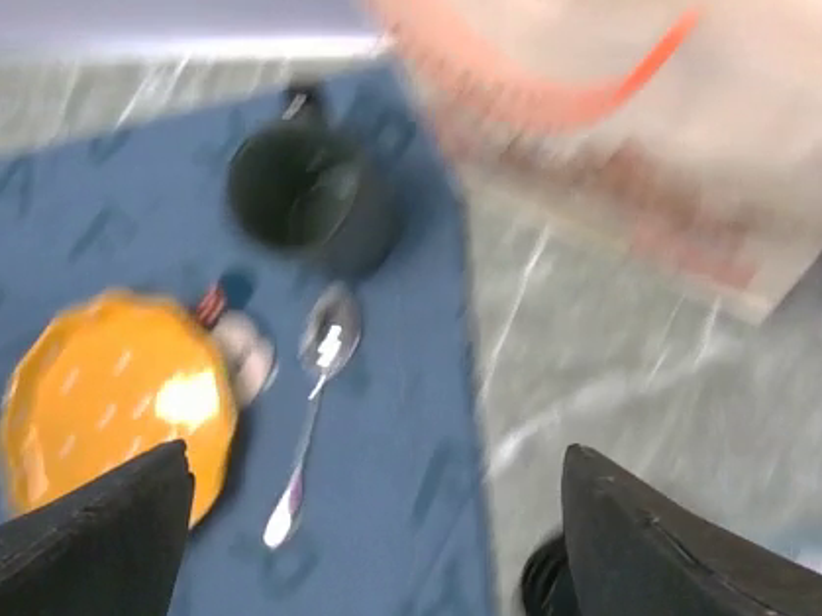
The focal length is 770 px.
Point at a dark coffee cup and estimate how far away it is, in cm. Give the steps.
Pixel: (308, 195)
Edge pixels: (257, 131), (369, 270)
Apparent size = √((369 - 257)² + (270 - 131)²) = 179 px
Physical size ≈ 11.3 cm
Distance = focal length · physical size / apparent size = 770 · 11.3 / 179 = 48.6 cm
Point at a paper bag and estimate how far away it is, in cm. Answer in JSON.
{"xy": [691, 79], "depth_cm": 23.8}
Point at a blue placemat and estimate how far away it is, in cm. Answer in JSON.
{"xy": [381, 583], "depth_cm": 50.2}
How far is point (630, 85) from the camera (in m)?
0.26
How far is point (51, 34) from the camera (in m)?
0.62
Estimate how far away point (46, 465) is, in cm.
57.9
